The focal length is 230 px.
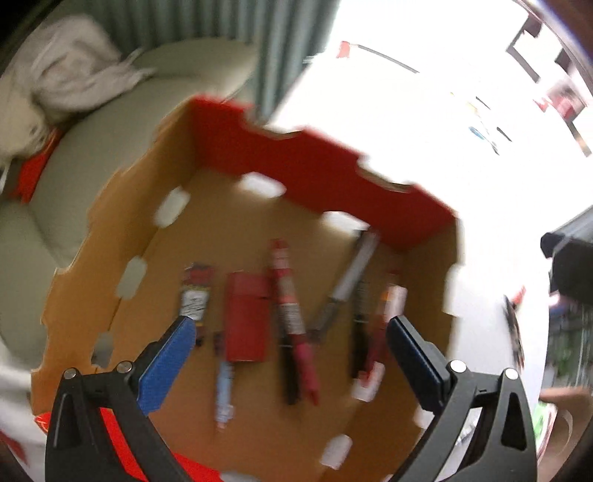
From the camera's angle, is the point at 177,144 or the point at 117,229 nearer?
the point at 117,229

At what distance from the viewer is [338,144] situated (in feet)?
0.473

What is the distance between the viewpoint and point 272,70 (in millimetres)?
578

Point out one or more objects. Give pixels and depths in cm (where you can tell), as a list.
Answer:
- red rectangular case [248,319]: 16.3 cm
- white table [426,122]: 34.4 cm
- pale blue pen [224,393]: 14.3 cm
- pale sofa [111,122]
- white label [195,296]: 15.9 cm
- cardboard box [111,259]: 12.7 cm

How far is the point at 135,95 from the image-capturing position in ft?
1.099

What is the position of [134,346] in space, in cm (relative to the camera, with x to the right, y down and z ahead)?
(-13.0, 7.7, 14.4)

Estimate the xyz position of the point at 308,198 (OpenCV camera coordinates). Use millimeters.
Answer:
(15, -50, 206)

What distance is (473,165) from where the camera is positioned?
0.336 meters

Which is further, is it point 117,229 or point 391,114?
point 391,114

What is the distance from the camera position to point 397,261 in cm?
21.0

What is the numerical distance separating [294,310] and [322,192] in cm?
10.2

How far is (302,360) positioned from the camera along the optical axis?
158mm

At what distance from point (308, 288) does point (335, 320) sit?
1.42 inches

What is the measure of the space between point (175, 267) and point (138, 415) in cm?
14.6

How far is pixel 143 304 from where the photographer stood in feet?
0.516

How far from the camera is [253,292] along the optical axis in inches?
6.70

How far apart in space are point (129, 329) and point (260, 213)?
0.155 meters

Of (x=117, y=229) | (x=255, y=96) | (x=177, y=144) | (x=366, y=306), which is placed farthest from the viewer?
(x=255, y=96)
